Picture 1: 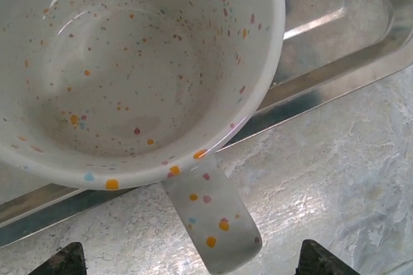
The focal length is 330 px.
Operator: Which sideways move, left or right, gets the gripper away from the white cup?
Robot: right
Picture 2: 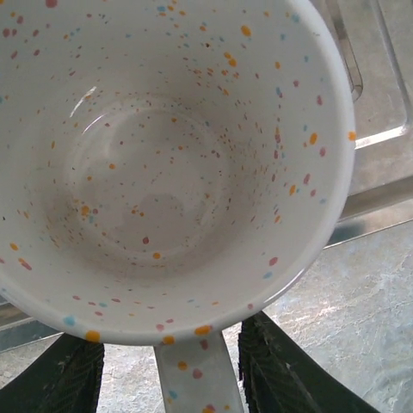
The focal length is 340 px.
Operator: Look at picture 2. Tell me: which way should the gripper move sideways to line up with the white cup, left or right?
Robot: left
